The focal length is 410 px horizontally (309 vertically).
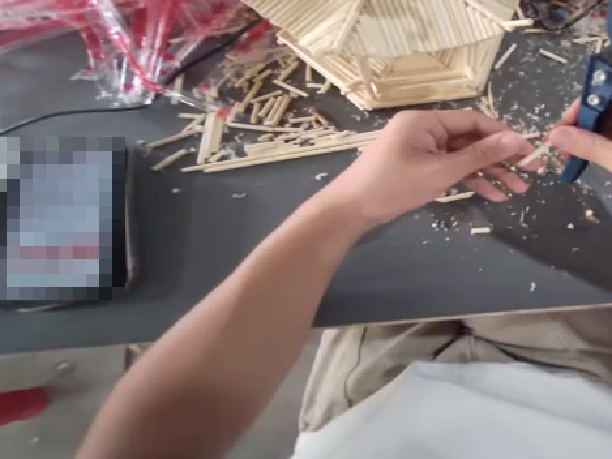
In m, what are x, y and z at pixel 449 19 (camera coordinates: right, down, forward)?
(0.084, -0.182, 0.239)

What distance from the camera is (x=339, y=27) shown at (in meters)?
0.247

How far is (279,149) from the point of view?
0.370 meters

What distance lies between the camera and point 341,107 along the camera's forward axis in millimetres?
369

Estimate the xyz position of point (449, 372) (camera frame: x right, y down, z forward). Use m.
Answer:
(0.111, 0.155, 0.334)

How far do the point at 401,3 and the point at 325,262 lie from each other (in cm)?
22.6

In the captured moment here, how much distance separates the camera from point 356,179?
23.9 centimetres

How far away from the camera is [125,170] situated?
1.261 feet

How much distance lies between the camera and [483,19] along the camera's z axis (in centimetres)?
22.6

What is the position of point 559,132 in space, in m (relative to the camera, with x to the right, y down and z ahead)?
(0.144, -0.077, 0.209)

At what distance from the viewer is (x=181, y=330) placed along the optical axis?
11.27 inches

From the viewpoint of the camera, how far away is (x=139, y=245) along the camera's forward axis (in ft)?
1.234

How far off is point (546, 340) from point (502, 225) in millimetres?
153

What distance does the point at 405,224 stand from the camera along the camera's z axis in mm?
321
